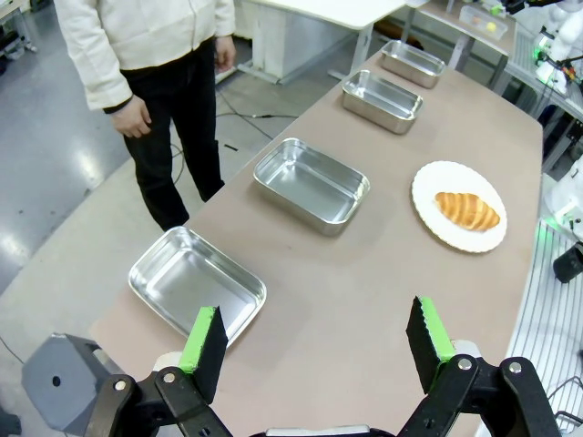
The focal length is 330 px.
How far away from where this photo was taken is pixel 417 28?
3.04 meters

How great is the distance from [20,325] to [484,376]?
73.95 inches

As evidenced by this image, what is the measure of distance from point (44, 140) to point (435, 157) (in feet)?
7.98

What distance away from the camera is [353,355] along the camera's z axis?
0.46 meters

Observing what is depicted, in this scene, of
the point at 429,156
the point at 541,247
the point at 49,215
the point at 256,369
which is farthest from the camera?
the point at 49,215

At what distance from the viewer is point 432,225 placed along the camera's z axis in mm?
578

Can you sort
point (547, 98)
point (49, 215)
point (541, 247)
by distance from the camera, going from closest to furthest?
point (541, 247) < point (547, 98) < point (49, 215)

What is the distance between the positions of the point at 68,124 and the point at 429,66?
2307mm

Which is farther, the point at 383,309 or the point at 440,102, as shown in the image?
the point at 440,102

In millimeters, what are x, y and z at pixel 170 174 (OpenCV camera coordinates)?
(-450, -183, 1169)

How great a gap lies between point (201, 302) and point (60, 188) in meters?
1.75

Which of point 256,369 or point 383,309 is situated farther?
point 383,309

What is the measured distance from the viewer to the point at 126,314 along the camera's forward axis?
0.46 meters

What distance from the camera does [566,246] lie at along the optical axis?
770mm

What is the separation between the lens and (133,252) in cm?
148.8

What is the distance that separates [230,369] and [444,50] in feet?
12.00

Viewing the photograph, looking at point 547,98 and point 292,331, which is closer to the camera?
point 292,331

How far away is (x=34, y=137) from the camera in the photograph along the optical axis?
72.98 inches

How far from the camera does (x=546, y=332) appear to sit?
2.059 feet

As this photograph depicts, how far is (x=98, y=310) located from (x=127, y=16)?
1.27m

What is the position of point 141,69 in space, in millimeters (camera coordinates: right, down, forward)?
(-376, -386, 709)

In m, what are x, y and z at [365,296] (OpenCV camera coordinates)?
(0.118, 0.116, 0.510)

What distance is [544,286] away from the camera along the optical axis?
2.282ft
